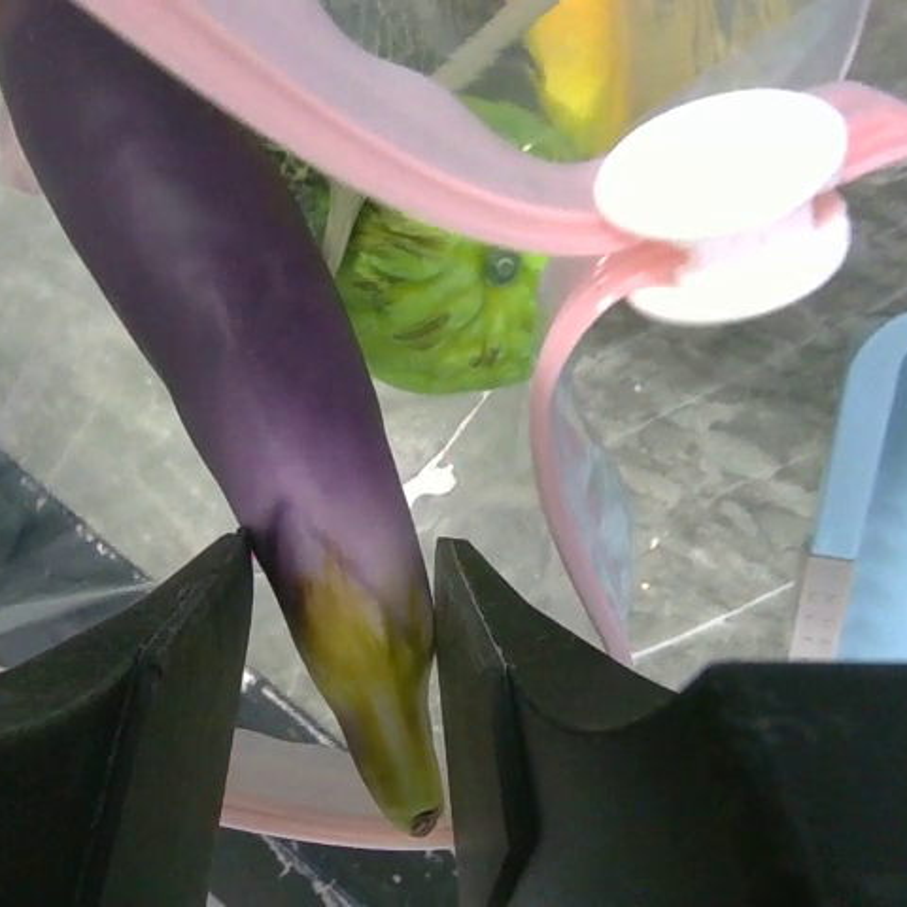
- Suppose wrapping paper unrolled sideways across the frame reached the purple eggplant at x=203, y=286 first and the pink zipper at x=392, y=159 second. Which edge, left or right, did it start at?
= left
- Between the pink zipper at x=392, y=159 and the purple eggplant at x=203, y=286, which has the smaller pixel column number, counting from the image's left edge: the purple eggplant at x=203, y=286 or the pink zipper at x=392, y=159?
= the purple eggplant
